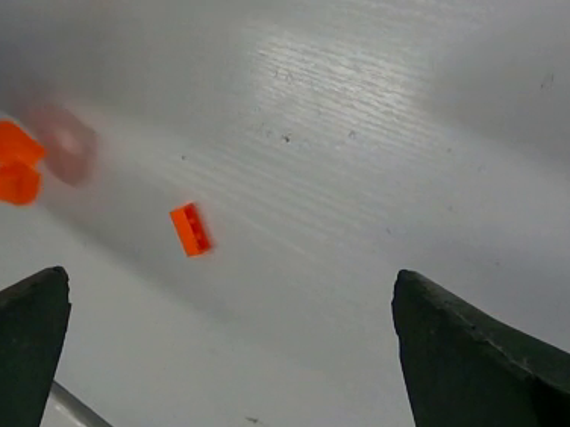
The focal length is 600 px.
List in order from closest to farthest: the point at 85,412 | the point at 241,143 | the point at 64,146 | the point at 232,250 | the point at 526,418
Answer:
1. the point at 526,418
2. the point at 241,143
3. the point at 232,250
4. the point at 64,146
5. the point at 85,412

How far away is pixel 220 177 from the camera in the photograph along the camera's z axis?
0.865ft

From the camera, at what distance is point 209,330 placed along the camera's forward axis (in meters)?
0.305

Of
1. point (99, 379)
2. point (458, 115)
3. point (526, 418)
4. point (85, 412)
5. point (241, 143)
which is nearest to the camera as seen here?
point (526, 418)

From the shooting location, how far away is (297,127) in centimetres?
23.2

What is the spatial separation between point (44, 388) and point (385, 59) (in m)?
0.147

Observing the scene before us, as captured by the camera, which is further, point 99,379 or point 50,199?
point 99,379

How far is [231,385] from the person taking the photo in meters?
0.311

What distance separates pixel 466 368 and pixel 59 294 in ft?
0.308

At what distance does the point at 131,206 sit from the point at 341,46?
14.8 cm

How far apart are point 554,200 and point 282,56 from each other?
107 mm

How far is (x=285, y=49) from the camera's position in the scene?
22.3 cm

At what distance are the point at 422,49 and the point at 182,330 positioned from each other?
19.6 cm

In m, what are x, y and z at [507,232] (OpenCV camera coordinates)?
(0.074, 0.006, 0.203)

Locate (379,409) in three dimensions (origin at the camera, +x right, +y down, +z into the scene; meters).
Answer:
(0.041, 0.085, 0.261)

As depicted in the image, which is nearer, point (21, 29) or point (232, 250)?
point (232, 250)

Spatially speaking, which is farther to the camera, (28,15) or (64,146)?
(64,146)

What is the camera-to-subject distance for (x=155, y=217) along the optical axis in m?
0.297

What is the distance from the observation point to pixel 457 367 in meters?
0.105

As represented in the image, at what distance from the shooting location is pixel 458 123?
0.650 feet

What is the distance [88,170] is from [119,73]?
0.063 meters

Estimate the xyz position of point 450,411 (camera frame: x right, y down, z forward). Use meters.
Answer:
(0.029, 0.035, 0.108)

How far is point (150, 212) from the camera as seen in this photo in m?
0.298
